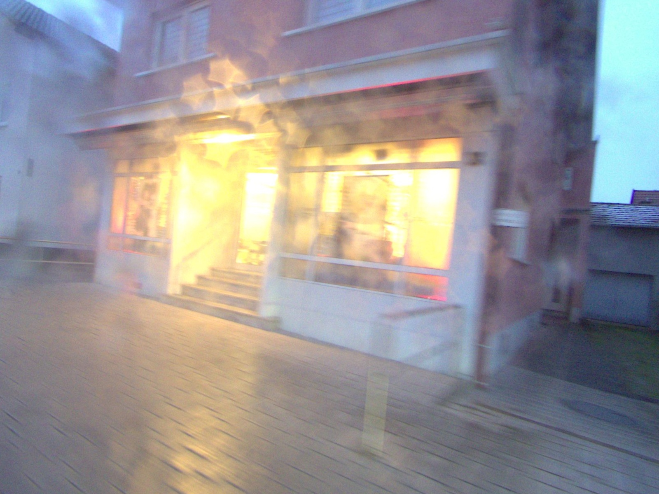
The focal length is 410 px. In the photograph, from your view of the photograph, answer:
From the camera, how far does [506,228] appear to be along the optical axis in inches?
200

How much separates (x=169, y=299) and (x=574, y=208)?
15.5 metres

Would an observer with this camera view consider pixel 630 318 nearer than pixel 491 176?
No

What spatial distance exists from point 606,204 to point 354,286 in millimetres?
18894

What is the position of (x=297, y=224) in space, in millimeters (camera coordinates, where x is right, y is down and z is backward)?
(-522, -345, -6595)

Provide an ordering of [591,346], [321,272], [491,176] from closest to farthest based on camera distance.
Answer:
[491,176]
[321,272]
[591,346]

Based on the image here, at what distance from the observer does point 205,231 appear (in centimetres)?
814

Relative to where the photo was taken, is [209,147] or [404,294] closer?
[404,294]

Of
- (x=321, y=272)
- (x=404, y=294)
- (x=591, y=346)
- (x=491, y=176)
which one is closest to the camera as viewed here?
(x=491, y=176)

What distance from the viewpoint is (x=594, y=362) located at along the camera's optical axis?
29.6ft

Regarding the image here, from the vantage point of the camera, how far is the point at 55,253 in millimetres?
12518

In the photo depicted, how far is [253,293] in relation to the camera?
7.21 metres

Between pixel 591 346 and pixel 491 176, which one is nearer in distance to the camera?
pixel 491 176

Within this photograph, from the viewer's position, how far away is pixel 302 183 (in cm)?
659

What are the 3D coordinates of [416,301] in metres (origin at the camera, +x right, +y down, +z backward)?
(1.14, 0.70, -5.38)

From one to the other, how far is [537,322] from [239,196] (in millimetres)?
9124

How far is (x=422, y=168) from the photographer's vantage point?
5.48 metres

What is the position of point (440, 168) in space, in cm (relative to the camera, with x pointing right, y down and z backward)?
(142, -96, -531)

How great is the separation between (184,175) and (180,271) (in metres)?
1.79

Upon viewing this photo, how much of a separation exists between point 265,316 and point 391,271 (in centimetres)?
212

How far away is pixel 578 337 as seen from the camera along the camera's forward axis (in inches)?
486

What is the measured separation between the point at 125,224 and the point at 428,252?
22.9ft

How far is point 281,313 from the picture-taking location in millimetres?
6482
